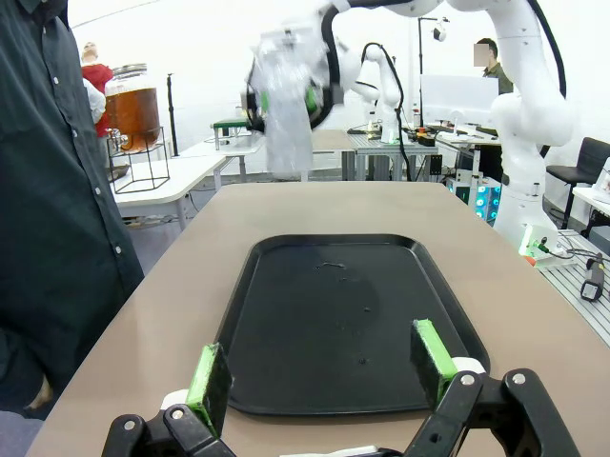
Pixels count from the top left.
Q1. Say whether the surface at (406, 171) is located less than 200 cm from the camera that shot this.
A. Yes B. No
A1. B

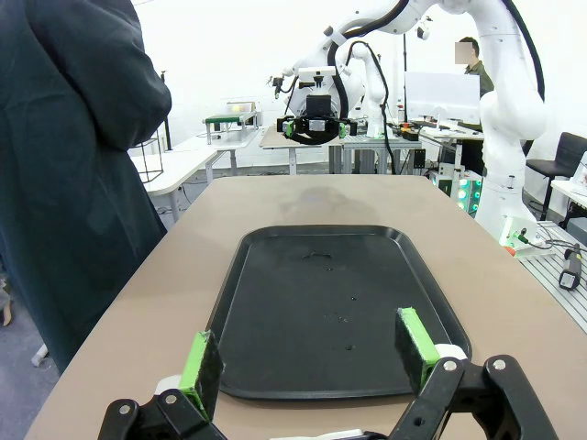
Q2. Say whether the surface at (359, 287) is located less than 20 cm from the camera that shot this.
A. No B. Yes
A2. A

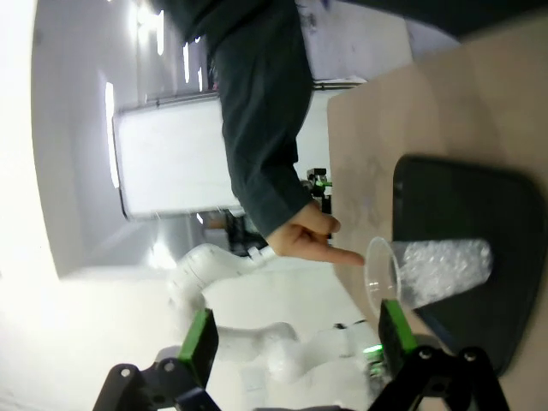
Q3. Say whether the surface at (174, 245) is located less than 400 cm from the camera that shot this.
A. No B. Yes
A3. A

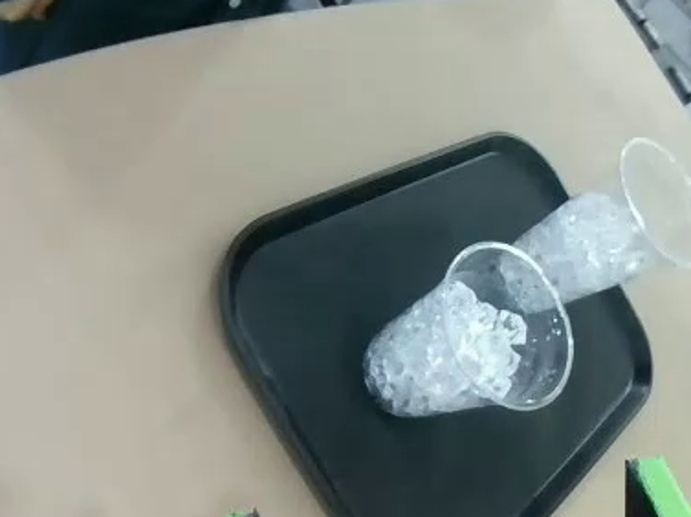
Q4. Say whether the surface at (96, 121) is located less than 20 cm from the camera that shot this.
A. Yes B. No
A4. B

